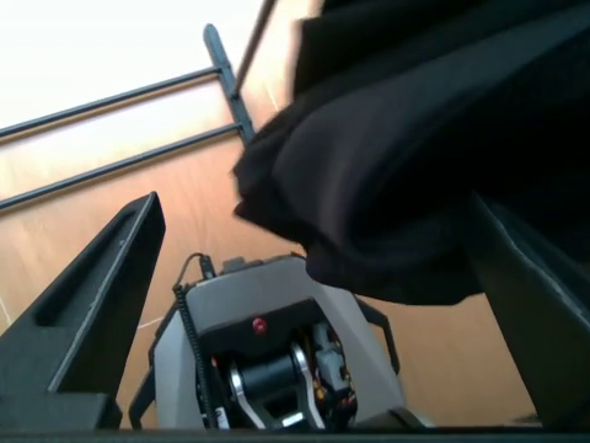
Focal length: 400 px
Report the depth value at the surface at 139,393.
Answer:
around 84.6 cm
Can you tell how far the surface at 112,135 is from the camera?
Answer:
around 100.6 cm
Camera distance of the surface at 235,142?
Answer:
around 110.3 cm
From the camera, how far is the surface at 108,32?
Answer:
around 102.0 cm
dist the surface at 112,135 to the surface at 108,32?
Answer:
around 27.2 cm
need distance the surface at 235,142 to the surface at 139,393
Answer:
around 66.2 cm
How far from the camera would you say the surface at 207,133 is?
Answer:
around 107.1 cm
So is the surface at 364,335 further from the camera than 62 cm, would you say? (yes/no)
Answer:
yes
